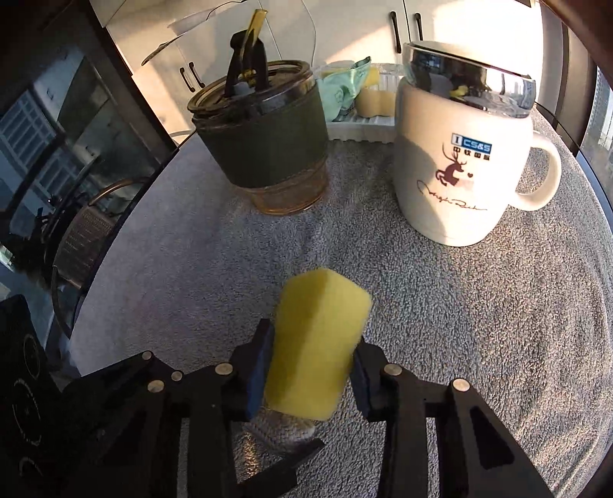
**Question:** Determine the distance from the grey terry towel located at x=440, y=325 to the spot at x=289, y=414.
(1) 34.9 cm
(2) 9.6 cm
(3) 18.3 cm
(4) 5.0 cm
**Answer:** 2

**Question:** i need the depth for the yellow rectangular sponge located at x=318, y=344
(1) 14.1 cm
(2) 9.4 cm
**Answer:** 2

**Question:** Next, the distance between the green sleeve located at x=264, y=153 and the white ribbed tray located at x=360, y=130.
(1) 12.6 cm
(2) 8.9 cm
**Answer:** 1

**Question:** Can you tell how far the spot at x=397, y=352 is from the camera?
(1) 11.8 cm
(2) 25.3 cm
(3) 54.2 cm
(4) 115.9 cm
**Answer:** 1

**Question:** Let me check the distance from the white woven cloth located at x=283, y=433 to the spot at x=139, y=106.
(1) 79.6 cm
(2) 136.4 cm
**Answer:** 2

